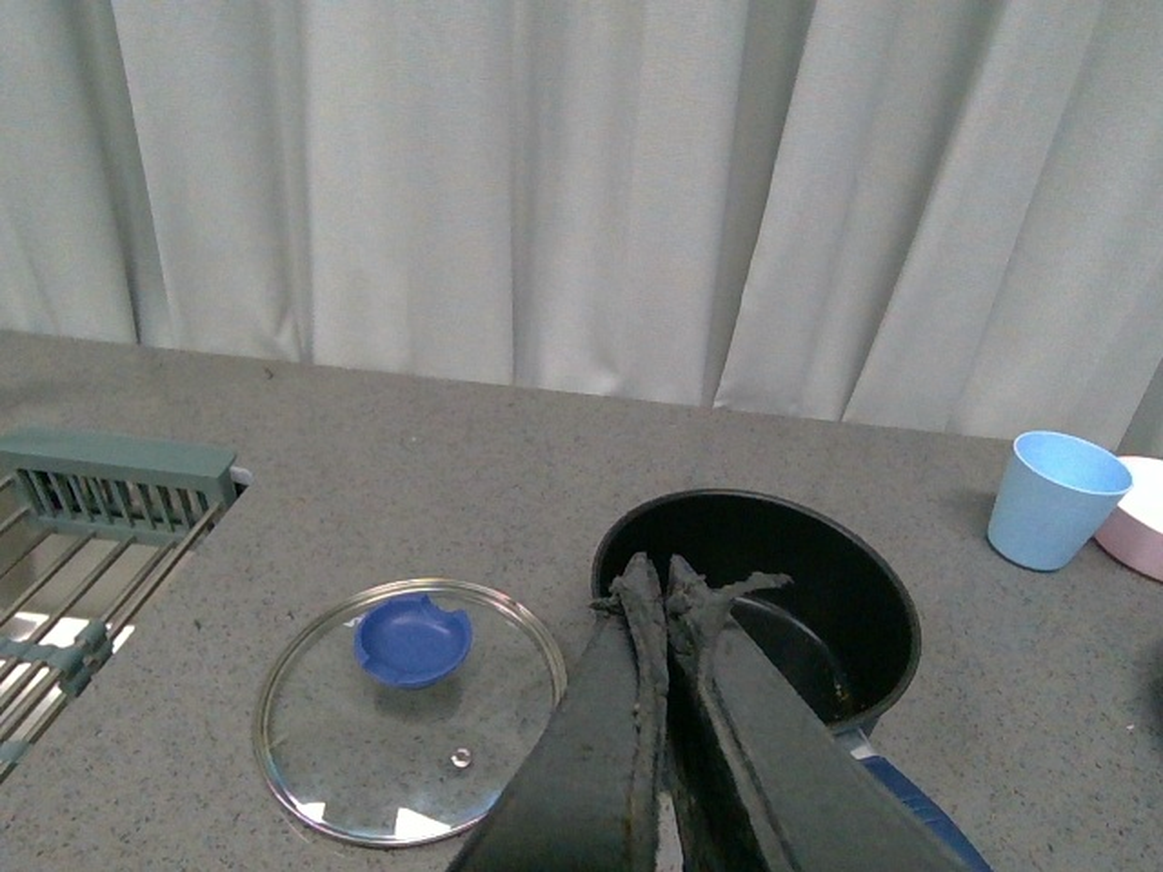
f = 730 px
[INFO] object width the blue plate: 60 mm
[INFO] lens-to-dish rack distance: 608 mm
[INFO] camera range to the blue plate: 381 mm
